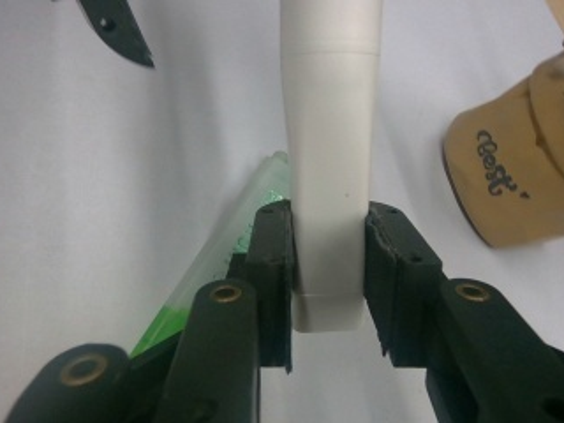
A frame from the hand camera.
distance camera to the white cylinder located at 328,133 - 8.2 centimeters.
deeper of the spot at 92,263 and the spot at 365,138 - The spot at 92,263.
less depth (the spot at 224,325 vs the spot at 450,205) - The spot at 224,325.
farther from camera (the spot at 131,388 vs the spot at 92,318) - The spot at 92,318.
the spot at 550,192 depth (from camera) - 15.7 centimeters.
